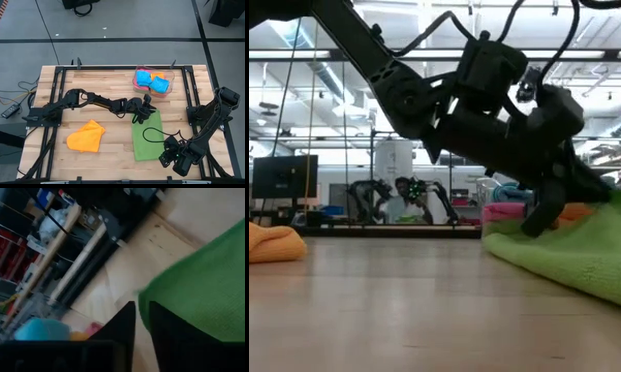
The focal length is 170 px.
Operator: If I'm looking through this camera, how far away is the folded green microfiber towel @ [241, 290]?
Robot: 0.123 metres.
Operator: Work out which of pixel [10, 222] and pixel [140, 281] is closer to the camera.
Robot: Pixel [140, 281].
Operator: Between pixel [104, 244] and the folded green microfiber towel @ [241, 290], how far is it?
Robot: 0.262 metres.
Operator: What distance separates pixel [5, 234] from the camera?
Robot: 2.671 metres.
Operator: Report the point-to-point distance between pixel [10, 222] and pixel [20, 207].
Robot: 0.277 metres.
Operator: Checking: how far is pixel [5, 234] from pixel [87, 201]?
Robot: 3.047 metres.
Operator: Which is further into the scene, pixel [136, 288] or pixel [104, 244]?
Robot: Pixel [104, 244].
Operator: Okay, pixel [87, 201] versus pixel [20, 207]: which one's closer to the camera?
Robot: Pixel [87, 201].
